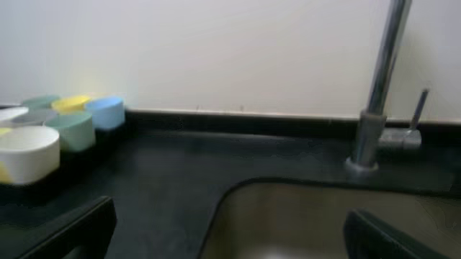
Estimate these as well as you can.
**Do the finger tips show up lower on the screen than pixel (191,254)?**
no

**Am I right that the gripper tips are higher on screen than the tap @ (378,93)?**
no

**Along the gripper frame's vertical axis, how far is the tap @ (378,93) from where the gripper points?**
0.037 m down

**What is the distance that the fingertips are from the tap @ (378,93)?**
0.328 m

